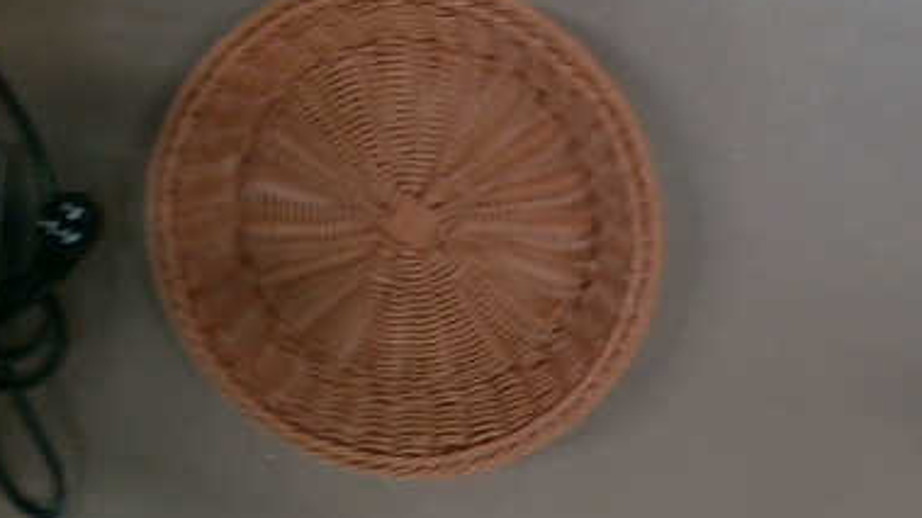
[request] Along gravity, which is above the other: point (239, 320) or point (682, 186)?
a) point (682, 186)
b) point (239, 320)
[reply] b
